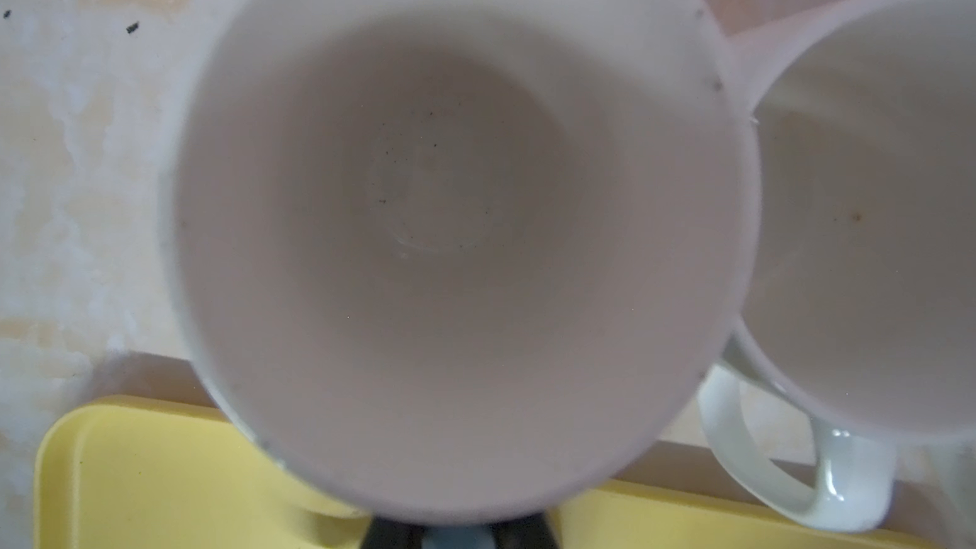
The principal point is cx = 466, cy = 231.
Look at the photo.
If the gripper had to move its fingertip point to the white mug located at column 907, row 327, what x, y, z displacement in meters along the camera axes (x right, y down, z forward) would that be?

(0.105, -0.026, 0.004)

